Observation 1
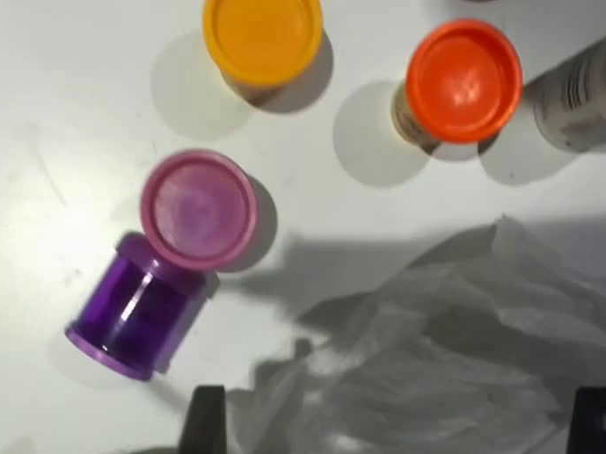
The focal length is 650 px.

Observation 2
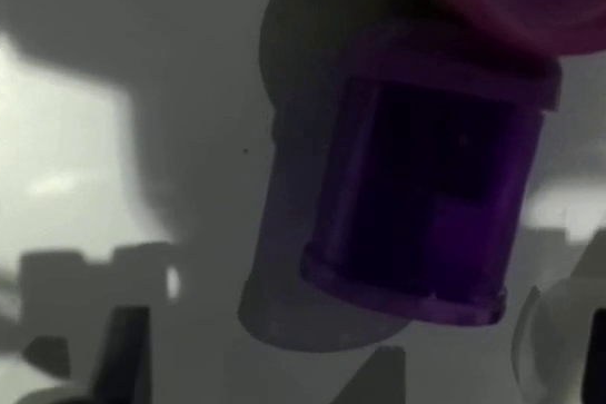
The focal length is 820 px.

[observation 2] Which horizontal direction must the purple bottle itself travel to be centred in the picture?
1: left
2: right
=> 1
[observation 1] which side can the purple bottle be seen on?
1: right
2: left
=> 2
